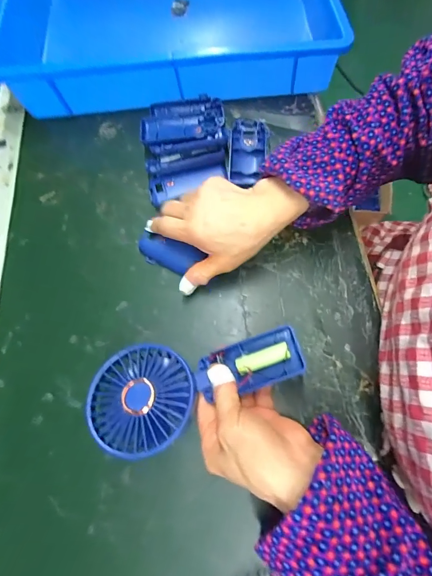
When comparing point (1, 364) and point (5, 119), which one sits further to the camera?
point (5, 119)

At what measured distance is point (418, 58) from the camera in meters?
0.268

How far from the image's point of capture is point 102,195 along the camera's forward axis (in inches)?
16.33

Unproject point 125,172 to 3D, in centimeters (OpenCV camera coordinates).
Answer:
(-11.0, -14.6, 42.3)

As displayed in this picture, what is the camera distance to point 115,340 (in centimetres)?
35.6

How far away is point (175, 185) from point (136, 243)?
8.1 centimetres

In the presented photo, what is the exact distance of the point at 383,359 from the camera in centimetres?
26.3

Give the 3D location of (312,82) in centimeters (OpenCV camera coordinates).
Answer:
(13.0, -27.7, 41.1)

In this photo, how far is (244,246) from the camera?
12.21 inches

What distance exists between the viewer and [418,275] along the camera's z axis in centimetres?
22.8

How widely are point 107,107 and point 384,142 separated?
348 mm

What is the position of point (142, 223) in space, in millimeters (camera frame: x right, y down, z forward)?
(-82, -77, 395)

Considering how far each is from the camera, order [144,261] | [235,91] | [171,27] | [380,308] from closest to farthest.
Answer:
[380,308]
[144,261]
[235,91]
[171,27]

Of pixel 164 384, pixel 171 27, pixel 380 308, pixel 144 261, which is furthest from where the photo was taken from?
pixel 171 27

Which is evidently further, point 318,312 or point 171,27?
point 171,27

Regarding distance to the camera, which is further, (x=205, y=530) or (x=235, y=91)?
(x=235, y=91)

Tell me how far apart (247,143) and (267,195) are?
15.3 centimetres

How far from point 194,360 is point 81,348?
116mm

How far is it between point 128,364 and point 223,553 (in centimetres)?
17.7

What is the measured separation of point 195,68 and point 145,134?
0.099 meters

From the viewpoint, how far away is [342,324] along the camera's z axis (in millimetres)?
336

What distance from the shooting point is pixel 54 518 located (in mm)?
319

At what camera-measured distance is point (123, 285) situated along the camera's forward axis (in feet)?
1.236
